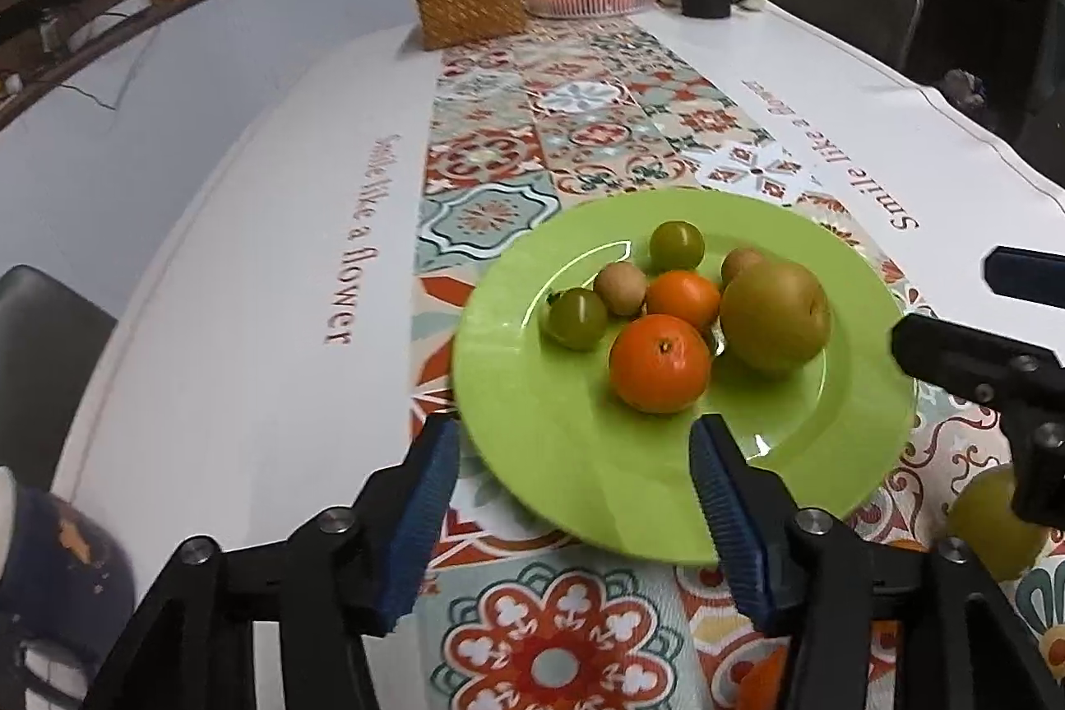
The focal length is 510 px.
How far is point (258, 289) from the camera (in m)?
0.309
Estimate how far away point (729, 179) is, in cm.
34.5
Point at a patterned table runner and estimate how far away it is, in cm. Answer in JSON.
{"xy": [618, 707], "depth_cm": 12.9}
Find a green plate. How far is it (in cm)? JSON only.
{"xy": [604, 470], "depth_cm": 18.7}
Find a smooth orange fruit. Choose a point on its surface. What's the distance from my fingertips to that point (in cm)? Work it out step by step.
Where the fingertips would meet: pixel (573, 428), depth ≈ 13.1 cm
Smooth orange fruit: pixel (659, 362), depth ≈ 19.5 cm
Ahead = object depth − fingertip depth = 19.5 − 13.1 = 6.4 cm
Right of the fingertips ≈ 3.4 cm
Down from the fingertips ≈ -0.9 cm
Straight-line distance = √(ahead² + right² + down²) = √(6.4² + 3.4² + (-0.9)²) = 7.3 cm
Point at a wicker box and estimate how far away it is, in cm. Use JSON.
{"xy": [477, 2], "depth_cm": 64.3}
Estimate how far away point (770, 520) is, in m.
0.080
